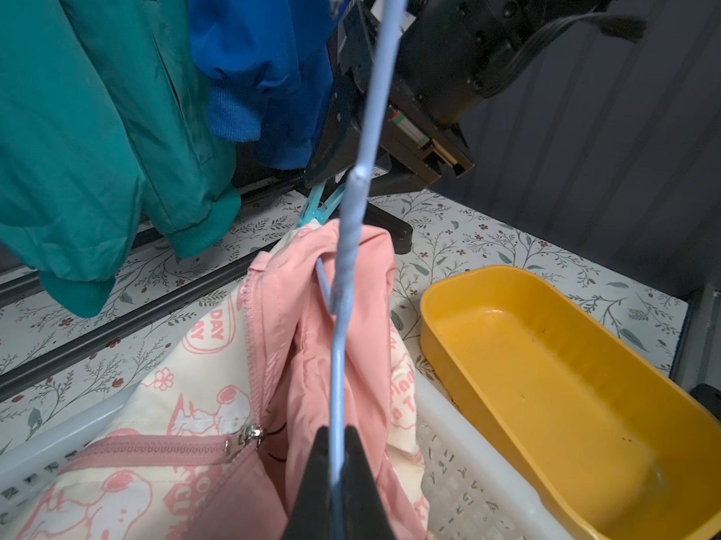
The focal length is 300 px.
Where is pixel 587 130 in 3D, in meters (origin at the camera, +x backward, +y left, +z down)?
(-0.504, -0.349, -0.204)

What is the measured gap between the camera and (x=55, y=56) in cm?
13.2

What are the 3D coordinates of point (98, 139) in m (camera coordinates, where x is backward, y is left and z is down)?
(-0.151, 0.142, -0.066)

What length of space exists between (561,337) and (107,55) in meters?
0.478

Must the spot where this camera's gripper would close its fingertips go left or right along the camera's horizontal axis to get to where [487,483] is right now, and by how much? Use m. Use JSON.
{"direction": "right", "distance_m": 0.077}

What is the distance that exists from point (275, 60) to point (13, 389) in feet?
1.246

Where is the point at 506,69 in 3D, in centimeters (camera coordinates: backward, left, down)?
(-15.2, -6.9, -9.0)

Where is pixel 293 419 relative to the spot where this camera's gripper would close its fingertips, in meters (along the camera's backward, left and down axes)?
(-0.034, 0.021, 0.010)

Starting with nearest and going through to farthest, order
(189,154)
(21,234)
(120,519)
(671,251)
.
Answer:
(120,519) < (21,234) < (189,154) < (671,251)

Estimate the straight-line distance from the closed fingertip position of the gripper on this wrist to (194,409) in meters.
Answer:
0.128

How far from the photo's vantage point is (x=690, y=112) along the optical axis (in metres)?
0.428

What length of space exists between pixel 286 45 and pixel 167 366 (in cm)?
20.3

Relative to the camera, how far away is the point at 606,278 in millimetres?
489

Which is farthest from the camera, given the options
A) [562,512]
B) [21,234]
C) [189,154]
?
[189,154]

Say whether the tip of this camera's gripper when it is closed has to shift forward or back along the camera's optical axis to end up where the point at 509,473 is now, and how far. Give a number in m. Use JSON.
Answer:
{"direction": "forward", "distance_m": 0.077}

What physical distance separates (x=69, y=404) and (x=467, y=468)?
0.379 m

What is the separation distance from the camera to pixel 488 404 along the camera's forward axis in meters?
0.262

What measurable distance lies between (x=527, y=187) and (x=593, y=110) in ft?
0.463

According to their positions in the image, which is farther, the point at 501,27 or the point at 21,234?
the point at 21,234

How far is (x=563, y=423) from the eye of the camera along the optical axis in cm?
32.0

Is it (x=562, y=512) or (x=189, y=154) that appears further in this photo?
(x=189, y=154)

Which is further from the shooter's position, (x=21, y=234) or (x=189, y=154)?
(x=189, y=154)

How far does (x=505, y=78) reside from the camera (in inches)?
6.10

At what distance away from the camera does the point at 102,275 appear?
0.624 feet

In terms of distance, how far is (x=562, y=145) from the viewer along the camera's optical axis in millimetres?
534

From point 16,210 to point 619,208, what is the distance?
0.709 meters

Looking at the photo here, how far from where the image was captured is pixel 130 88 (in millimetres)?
204
